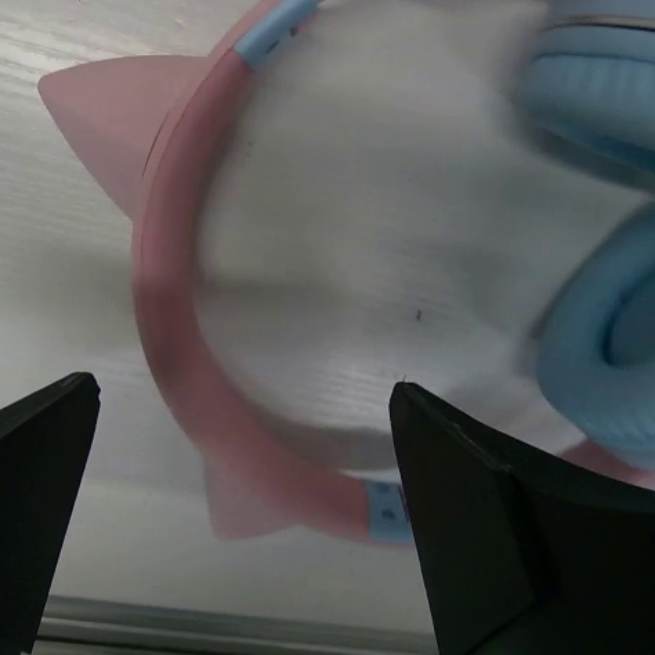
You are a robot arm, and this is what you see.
How far are the fingers' ends from the pink cat ear seen at (107, 105) in metres? Just the number.
=> 0.092
How far apart sideways are the gripper tips and the pink cat-ear headband seen at (144, 119), and in what direction in metres?
=> left: 0.030
